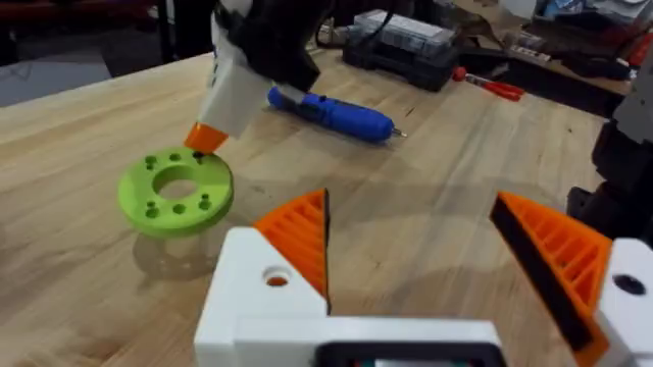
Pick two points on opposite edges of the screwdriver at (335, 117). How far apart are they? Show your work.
True size ≈ 4.6 cm
Edges: (332, 129), (341, 100)
Size in pixels = √((341 - 332)² + (129 - 100)²) = 30 px
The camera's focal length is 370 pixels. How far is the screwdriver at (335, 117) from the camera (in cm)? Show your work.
Depth = focal length · true size / size in pixels = 370 · 4.6 / 30 = 56.7 cm
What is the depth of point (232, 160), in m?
0.483
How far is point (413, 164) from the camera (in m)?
0.542
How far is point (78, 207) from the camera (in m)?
0.378
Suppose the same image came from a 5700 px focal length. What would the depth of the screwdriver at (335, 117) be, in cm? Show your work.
Depth = focal length · true size / size in pixels = 5700 · 4.6 / 30 = 874.0 cm
